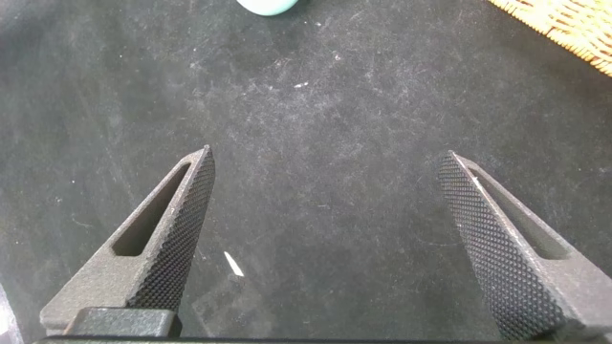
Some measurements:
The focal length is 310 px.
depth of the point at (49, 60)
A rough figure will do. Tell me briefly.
Estimated at 327 mm.
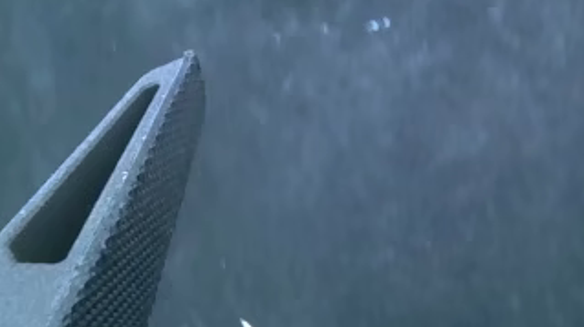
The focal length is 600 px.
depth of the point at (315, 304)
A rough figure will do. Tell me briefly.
Estimated at 250 mm.
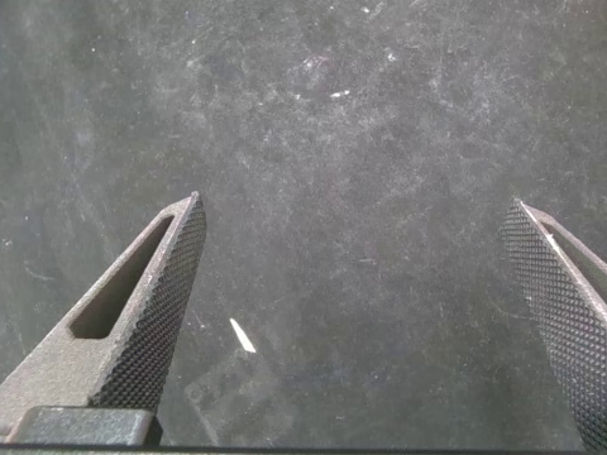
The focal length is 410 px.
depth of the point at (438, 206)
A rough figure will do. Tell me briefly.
Estimated at 207 mm.
